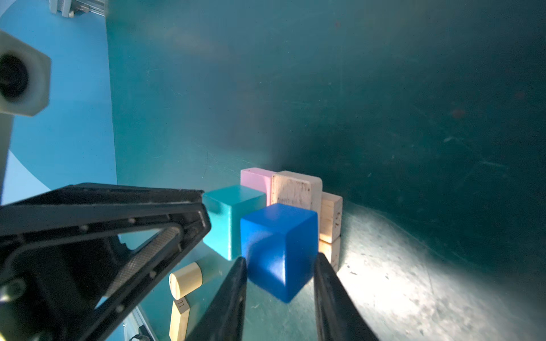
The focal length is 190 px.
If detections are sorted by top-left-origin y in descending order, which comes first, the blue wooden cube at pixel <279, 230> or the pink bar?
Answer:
The blue wooden cube.
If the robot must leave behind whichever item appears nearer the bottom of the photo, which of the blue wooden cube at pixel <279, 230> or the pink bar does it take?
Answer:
The pink bar.
